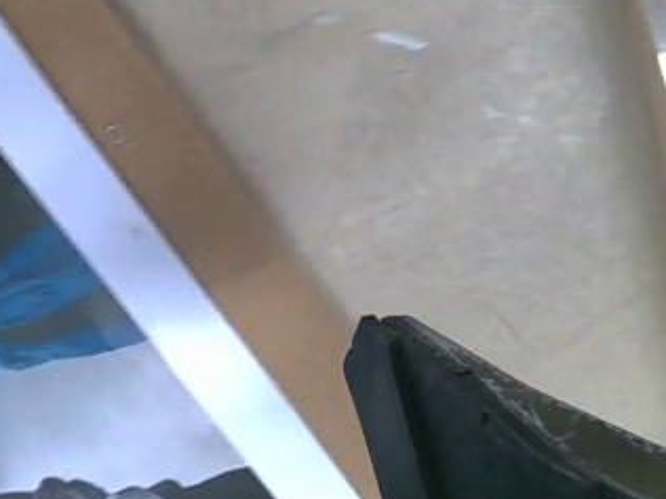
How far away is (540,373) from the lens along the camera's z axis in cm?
20.7

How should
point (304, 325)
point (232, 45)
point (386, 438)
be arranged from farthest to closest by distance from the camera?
point (304, 325) → point (232, 45) → point (386, 438)

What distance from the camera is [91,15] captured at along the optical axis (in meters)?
0.157

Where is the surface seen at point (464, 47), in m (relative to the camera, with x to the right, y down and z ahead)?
(0.023, -0.037, 0.172)

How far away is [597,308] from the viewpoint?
0.201 m

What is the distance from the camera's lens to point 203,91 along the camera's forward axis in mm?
168

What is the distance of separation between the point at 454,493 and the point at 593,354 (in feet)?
0.328

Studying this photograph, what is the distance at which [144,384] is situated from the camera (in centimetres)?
19.3

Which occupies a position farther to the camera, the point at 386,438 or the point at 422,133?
the point at 422,133

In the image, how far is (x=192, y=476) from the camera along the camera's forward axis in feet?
0.675

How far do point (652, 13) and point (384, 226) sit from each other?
2.43 inches

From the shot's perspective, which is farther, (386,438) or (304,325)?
(304,325)

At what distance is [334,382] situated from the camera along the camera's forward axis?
7.81 inches

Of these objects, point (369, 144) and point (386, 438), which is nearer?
point (386, 438)

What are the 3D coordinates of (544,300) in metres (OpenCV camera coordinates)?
(0.042, 0.010, 0.199)

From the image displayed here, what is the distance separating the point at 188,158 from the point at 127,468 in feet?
0.249

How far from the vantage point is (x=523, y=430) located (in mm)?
100

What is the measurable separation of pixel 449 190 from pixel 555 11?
0.038 metres

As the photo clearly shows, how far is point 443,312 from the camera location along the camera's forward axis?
197 millimetres

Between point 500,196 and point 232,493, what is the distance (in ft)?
0.291

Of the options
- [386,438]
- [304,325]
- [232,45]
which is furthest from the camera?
[304,325]

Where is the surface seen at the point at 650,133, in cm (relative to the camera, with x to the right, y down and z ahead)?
(5.9, -2.2, 18.5)
